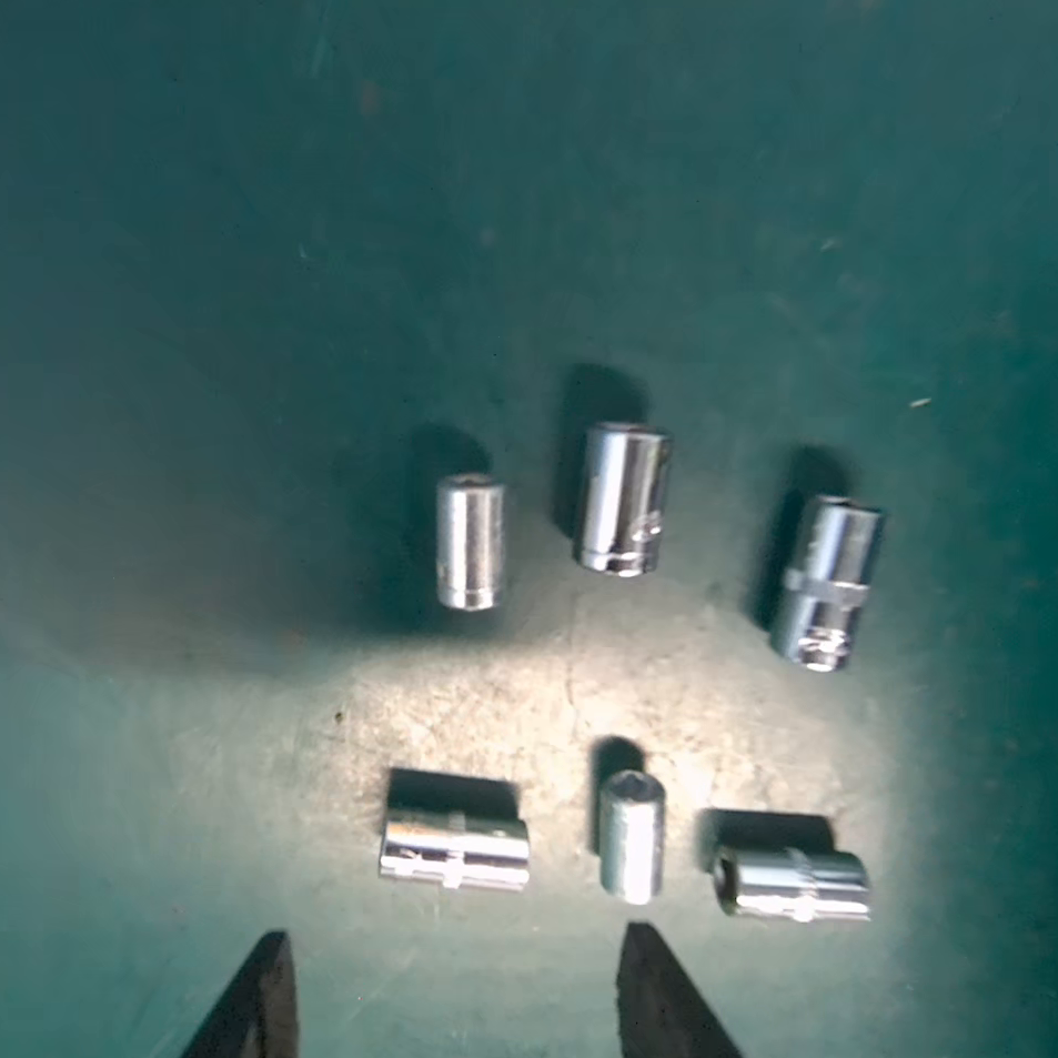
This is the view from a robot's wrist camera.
Can you estimate how wide the outer socket @ column 628, row 453 actually is?
Answer:
~1.2 centimetres
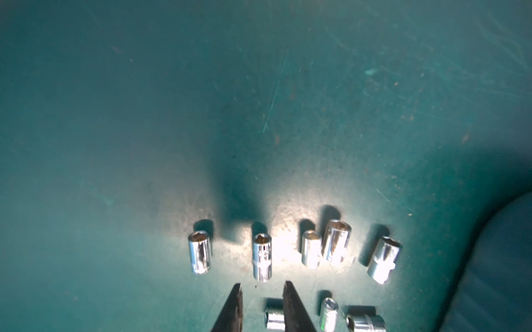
Can you estimate how wide the shiny socket @ column 198, row 239 actually is?
Answer:
~1.1 centimetres
